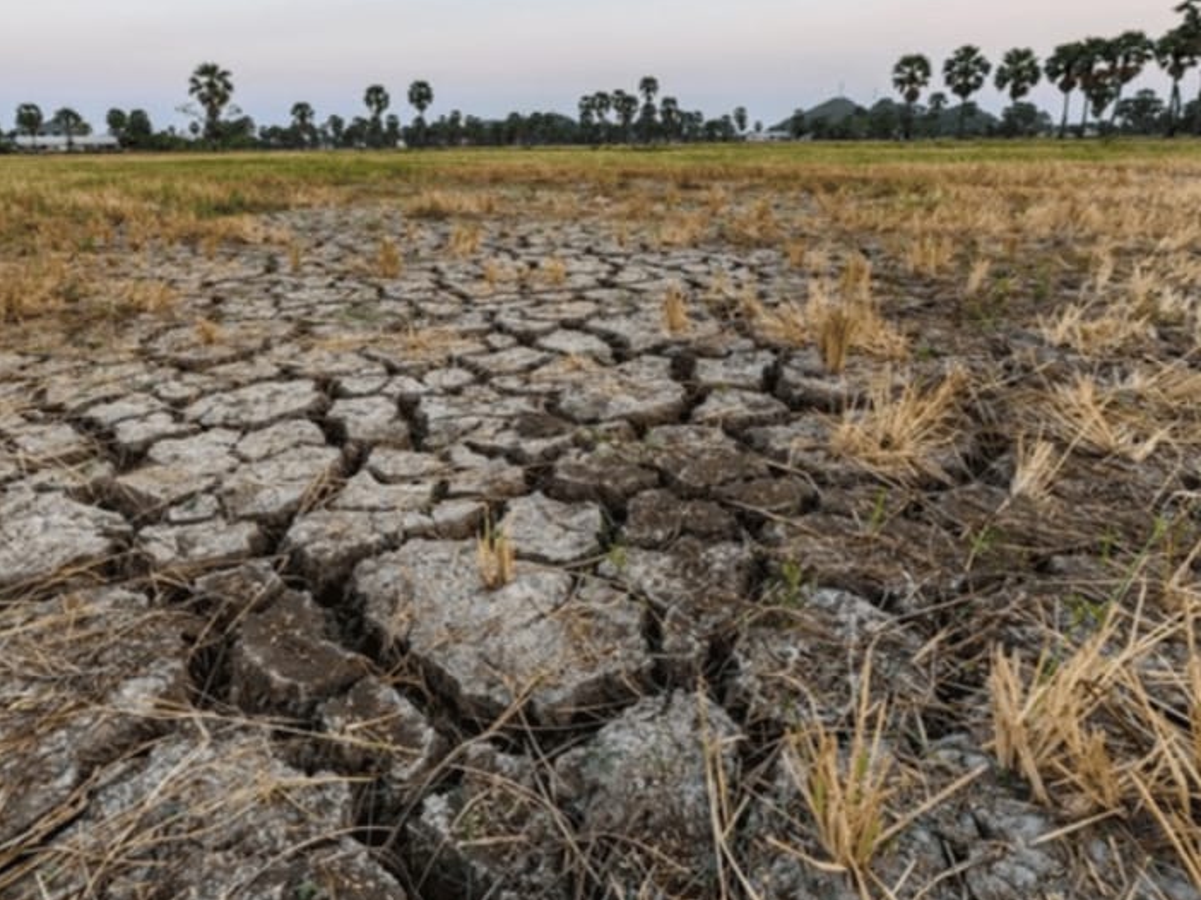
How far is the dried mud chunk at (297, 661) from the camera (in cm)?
149.8
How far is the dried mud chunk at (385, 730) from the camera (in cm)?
131.8
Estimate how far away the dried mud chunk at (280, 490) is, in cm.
221.9
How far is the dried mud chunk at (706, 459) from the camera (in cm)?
230.3
